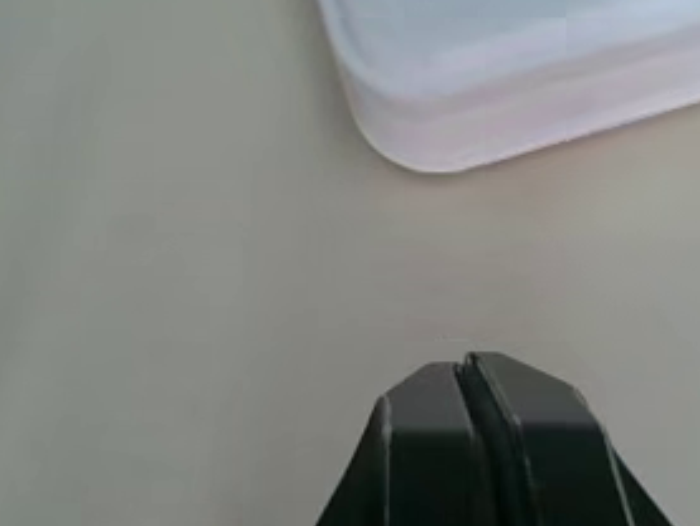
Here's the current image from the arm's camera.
Input: Determine whether the spot at (511, 474) is positioned at a distance of less than 0.1 m from the camera. Write 1 for yes and 0 for no.
Output: 1
Input: Give me the range from the camera to the spot at (516, 504). Reply in plain English.
Output: 0.066 m or so.
Input: Depth check: which is nearer the camera, the spot at (511, 446) or the spot at (590, 79)? Reply in plain English.
Output: It's the spot at (511, 446).
